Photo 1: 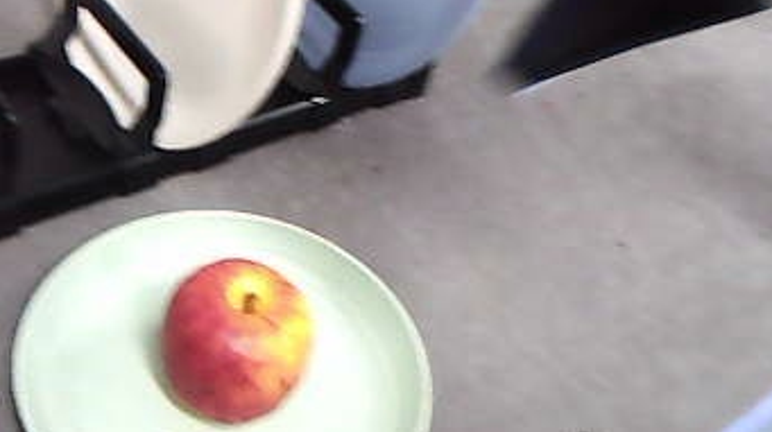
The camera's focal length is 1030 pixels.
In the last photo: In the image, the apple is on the left.
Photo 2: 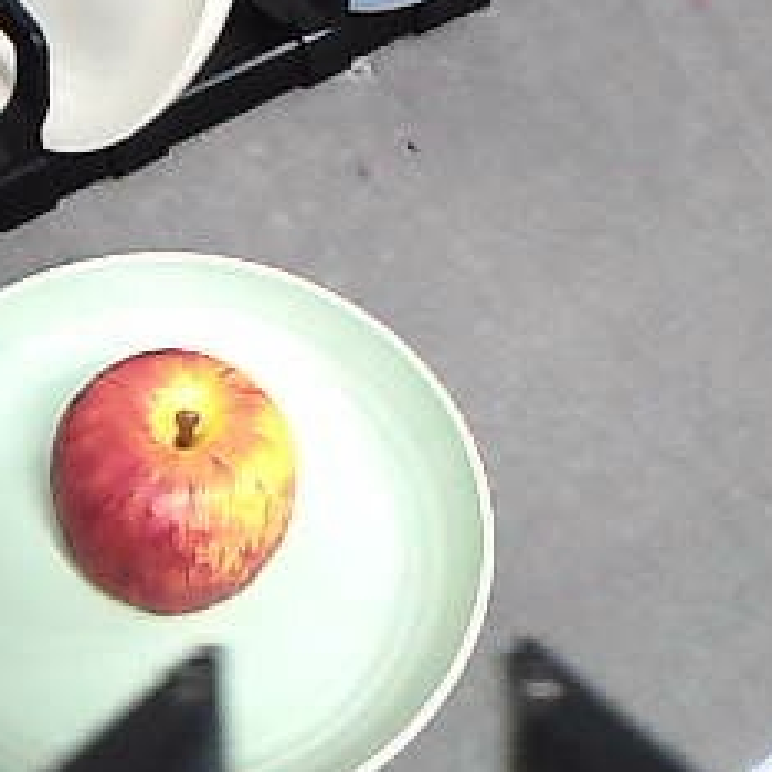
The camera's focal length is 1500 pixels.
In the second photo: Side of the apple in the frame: left.
